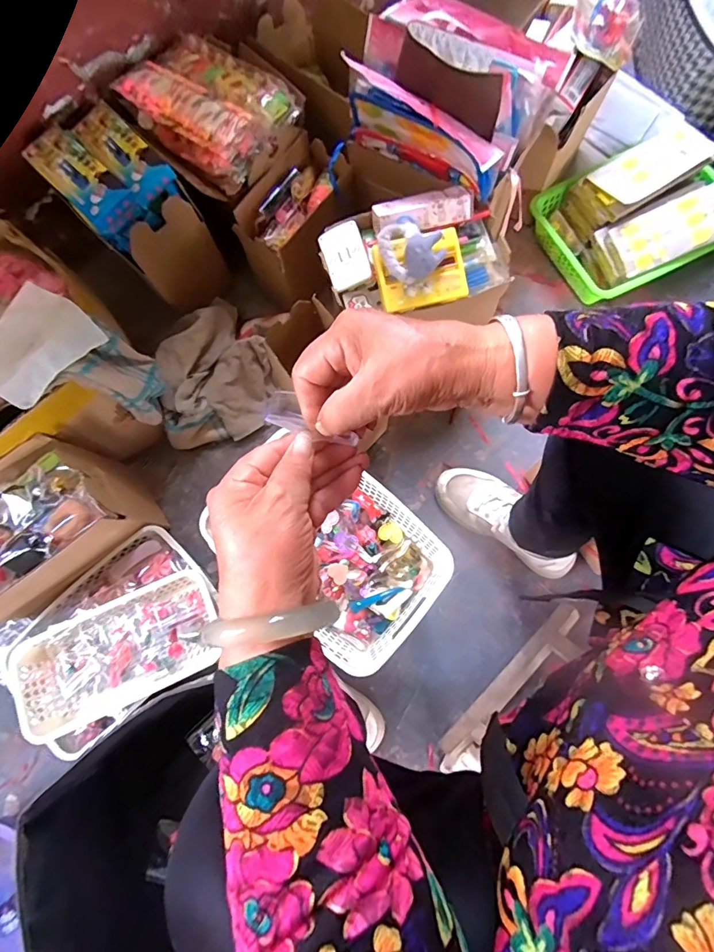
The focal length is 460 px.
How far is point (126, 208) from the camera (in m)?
0.685
